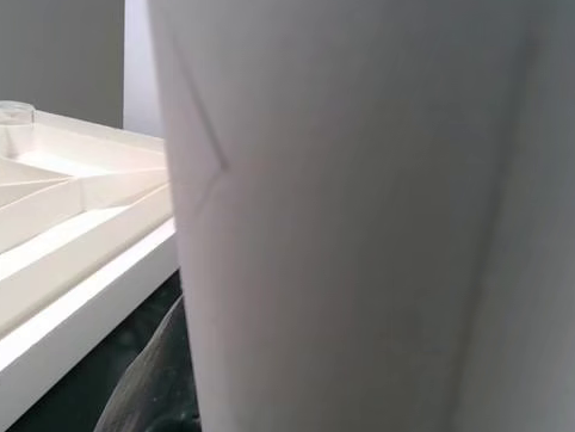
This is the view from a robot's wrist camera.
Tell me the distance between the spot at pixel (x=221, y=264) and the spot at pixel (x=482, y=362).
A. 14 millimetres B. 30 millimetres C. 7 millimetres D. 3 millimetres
B.

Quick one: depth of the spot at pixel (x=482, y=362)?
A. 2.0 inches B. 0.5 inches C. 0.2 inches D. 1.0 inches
A.

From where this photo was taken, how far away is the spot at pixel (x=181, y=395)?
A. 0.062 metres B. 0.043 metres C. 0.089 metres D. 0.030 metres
A.

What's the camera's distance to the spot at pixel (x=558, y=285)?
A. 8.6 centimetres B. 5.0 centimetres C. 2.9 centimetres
B.

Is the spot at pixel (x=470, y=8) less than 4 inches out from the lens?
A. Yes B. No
A.

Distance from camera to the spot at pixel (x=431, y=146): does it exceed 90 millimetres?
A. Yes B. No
B.

